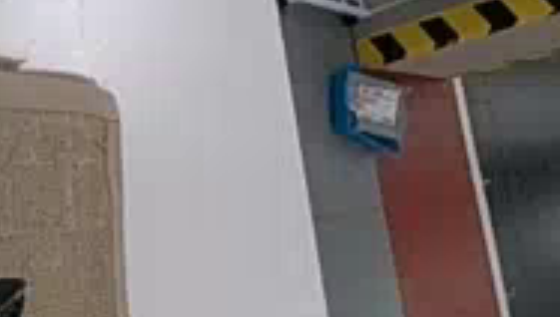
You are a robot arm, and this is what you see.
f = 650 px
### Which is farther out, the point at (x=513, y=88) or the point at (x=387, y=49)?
The point at (x=513, y=88)

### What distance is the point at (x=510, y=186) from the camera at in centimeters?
325cm

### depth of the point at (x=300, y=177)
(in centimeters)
46cm

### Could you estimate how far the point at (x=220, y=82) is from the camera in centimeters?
41cm

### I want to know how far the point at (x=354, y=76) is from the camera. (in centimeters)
202cm

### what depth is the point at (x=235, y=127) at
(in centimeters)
42cm

